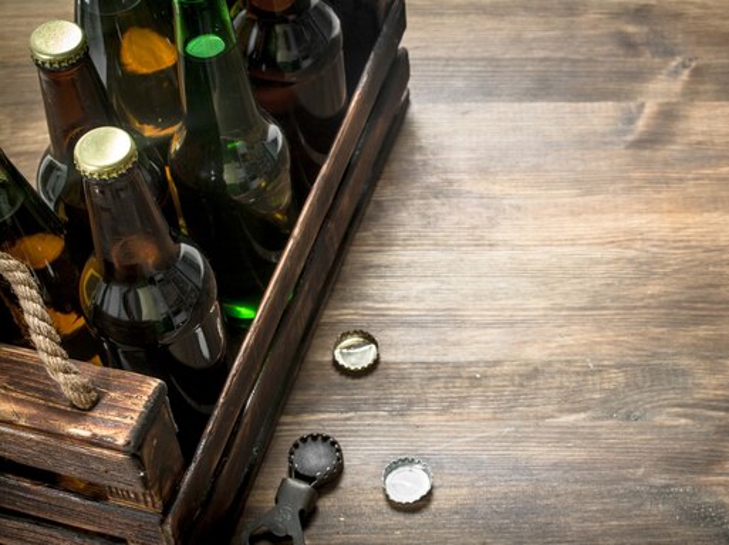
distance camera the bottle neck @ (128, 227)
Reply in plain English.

About 0.890 m.

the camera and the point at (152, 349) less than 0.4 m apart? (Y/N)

N

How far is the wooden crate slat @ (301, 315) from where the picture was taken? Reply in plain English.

The wooden crate slat @ (301, 315) sits about 1.076 m away.

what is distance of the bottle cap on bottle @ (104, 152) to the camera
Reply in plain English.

Maybe 0.853 m.

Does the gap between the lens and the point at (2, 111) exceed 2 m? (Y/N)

N

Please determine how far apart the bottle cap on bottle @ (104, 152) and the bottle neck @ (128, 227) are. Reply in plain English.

About 0.051 m.

